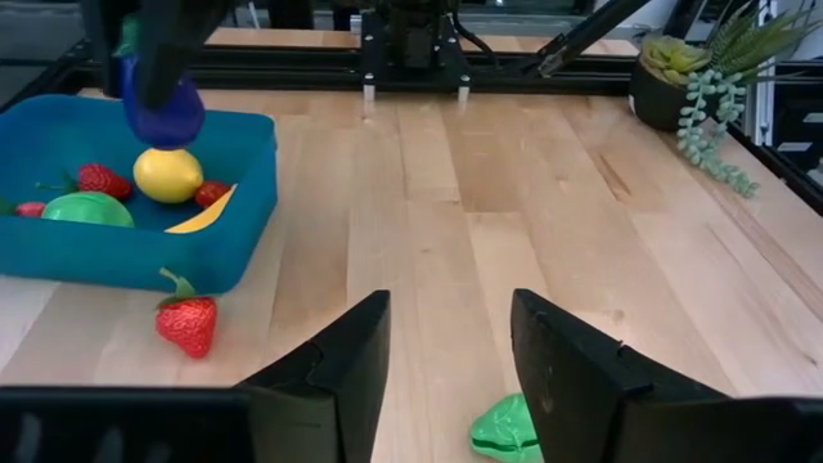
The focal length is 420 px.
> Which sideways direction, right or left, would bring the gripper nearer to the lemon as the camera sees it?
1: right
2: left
2
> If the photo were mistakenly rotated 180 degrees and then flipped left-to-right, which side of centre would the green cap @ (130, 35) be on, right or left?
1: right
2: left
2
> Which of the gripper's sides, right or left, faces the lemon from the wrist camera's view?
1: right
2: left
2
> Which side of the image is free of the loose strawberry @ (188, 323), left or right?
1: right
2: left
1
